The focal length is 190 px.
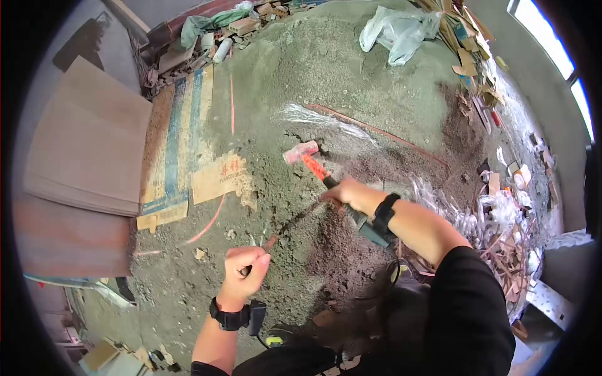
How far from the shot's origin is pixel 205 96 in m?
0.87

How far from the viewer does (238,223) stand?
678mm

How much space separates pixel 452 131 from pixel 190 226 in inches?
48.37

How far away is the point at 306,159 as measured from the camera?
0.55 meters

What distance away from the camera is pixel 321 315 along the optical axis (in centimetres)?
57.7

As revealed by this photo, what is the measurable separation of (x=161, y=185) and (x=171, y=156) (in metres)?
0.17

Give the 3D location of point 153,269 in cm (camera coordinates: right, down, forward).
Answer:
(-78.4, 40.5, 69.6)

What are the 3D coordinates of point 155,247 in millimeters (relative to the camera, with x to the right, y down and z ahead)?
(-743, 279, 712)

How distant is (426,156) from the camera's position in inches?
26.02

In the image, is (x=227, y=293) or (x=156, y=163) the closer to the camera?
(x=227, y=293)

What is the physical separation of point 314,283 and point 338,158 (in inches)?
16.33

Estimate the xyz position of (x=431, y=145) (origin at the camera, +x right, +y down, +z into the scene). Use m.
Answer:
(0.533, -0.192, 0.671)

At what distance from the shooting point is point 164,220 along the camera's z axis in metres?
0.72

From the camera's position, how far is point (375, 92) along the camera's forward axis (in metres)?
0.69

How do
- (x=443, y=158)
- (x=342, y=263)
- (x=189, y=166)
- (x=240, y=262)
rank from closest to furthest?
(x=240, y=262), (x=342, y=263), (x=443, y=158), (x=189, y=166)

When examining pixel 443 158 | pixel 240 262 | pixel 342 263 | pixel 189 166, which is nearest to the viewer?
pixel 240 262

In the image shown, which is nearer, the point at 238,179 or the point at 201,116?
the point at 238,179

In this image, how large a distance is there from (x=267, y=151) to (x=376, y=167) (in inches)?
15.67

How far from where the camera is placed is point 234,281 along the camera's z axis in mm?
237

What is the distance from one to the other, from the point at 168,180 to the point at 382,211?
3.099ft

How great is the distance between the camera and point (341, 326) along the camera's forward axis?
55.4cm

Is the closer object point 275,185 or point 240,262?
point 240,262

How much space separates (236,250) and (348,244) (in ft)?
1.35
